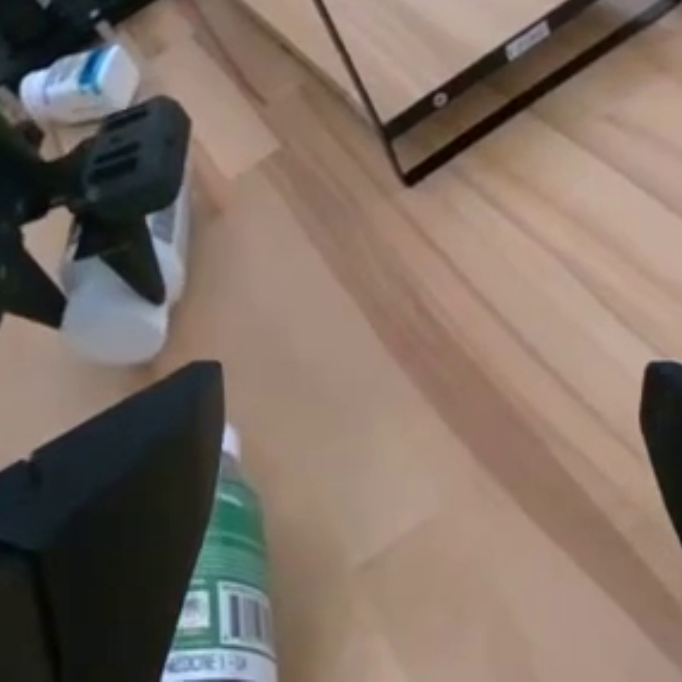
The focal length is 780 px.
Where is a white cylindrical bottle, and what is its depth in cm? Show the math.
Pixel: (75, 89)
Opposite edges: (25, 107), (136, 70)
Span in pixels = √((136 − 25)² + (107 − 70)²) = 117 px
Actual span ≈ 9.2 cm
Depth = focal length × actual span ÷ span in pixels = 780 × 9.2 ÷ 117 = 61.3 cm
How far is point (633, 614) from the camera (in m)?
0.262
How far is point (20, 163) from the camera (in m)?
0.328
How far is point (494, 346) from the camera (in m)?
0.349
